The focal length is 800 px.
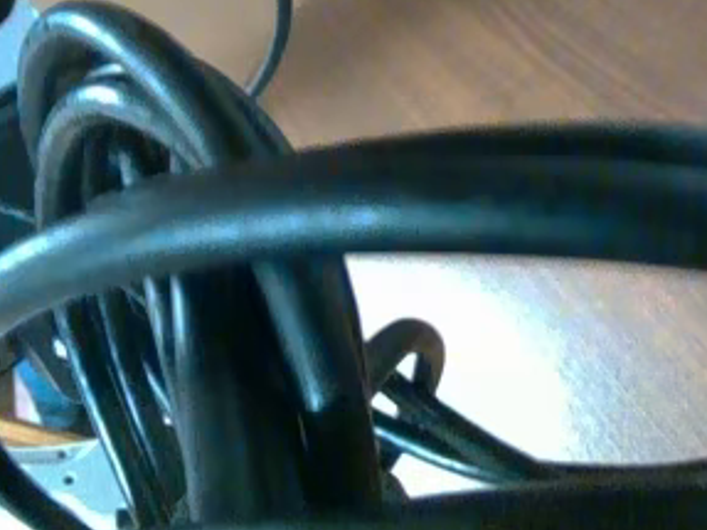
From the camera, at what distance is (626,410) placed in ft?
1.50

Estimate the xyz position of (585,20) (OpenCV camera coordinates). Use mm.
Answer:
(168, -178, 581)

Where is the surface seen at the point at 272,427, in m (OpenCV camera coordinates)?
(-0.008, 0.016, 0.077)

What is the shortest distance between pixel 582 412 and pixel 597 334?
0.05m

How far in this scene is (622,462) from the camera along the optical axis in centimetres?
44.9

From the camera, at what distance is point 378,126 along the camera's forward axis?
0.73m

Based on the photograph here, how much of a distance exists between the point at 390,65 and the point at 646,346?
390 mm

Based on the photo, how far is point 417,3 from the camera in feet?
2.46

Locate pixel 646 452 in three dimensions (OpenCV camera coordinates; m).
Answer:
(0.156, 0.100, 0.440)

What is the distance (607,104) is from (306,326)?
51.0 centimetres

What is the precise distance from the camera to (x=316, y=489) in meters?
0.08

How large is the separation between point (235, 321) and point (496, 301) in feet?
1.60

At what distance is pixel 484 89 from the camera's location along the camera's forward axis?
25.12 inches

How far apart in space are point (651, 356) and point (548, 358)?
0.222 ft

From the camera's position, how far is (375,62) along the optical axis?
76.8 centimetres

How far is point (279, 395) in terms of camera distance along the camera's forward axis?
77 mm

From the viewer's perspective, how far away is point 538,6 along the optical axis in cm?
62.5
